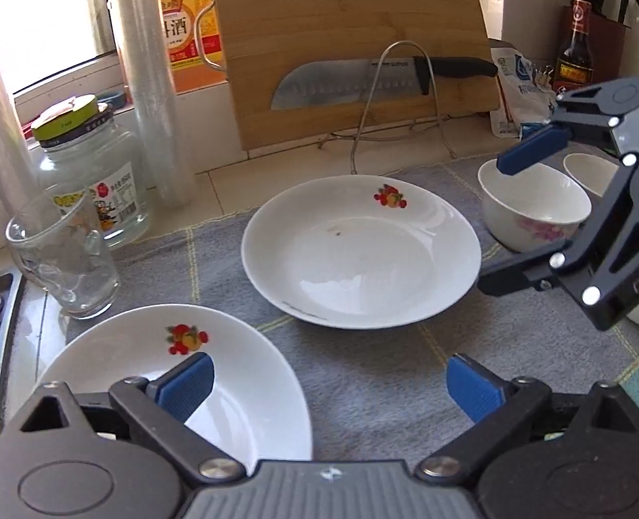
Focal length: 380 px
The picture puts the surface at 408,22 at a depth of 15.1 in.
From the viewpoint of this photo, the surface at 436,294 is 10.2 in away.
Comparing how far the surface at 395,268 and the surface at 463,47 are from the camera, the farther is the surface at 463,47.
In this image, the depth of the surface at 190,227 is roughly 14.3 in.
From the viewpoint of this photo, the surface at 132,423 is 3.0 in away.
